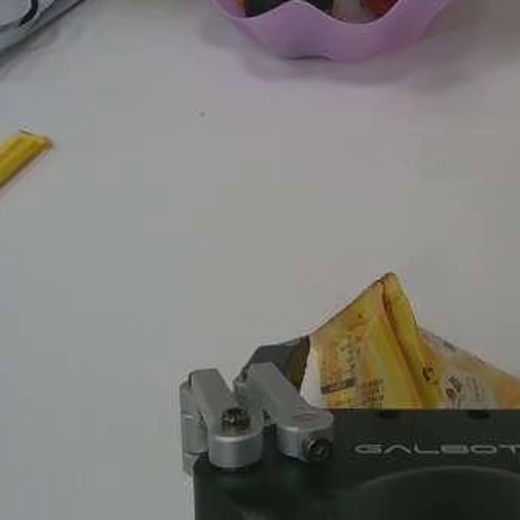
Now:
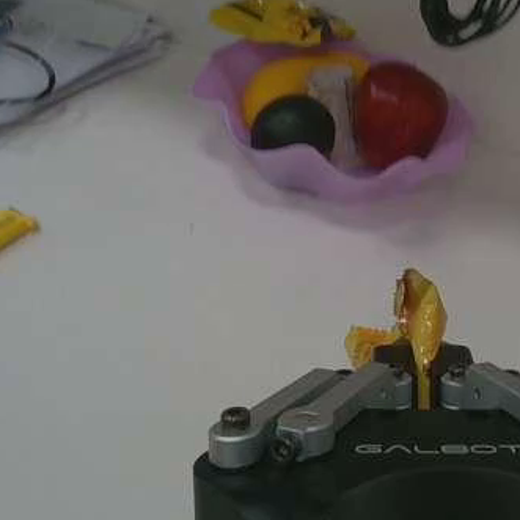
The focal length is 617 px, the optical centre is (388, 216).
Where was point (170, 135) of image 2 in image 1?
[167, 32]
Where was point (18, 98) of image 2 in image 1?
[4, 25]
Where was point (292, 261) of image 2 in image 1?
[312, 127]
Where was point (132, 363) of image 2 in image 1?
[164, 250]
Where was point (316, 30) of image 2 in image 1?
out of view
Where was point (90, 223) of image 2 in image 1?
[101, 130]
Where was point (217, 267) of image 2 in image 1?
[235, 147]
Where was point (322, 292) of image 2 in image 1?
[347, 151]
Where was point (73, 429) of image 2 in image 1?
[116, 319]
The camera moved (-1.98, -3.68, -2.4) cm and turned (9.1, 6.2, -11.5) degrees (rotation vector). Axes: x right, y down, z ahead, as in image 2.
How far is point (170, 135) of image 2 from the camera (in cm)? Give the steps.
In image 1: (167, 32)
Lens distortion: small
Corrected for the turn = (167, 32) rotated by (-9.1, -6.2, 11.5) degrees = (132, 82)
Parallax in y = 82 - 135 = -53 px
Pixels from centre = 82 - 216 = -134 px
Depth = (focal length * move down - pixels from centre * move ahead) / parallax = (617 * (-3.68) - (-134) * (-2.4)) / (-53) = (-2270.56 - 321.6) / (-53) = -2592.16 / (-53) = 48.9 cm
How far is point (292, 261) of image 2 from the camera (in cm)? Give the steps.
In image 1: (312, 127)
Lens distortion: small
Corrected for the turn = (312, 127) rotated by (-9.1, -6.2, 11.5) degrees = (254, 204)
Parallax in y = 204 - 261 = -57 px
Pixels from centre = 204 - 216 = -12 px
Depth = (focal length * move down - pixels from centre * move ahead) / parallax = (617 * (-3.68) - (-12) * (-2.4)) / (-57) = (-2270.56 - 28.8) / (-57) = -2299.36 / (-57) = 40.3 cm
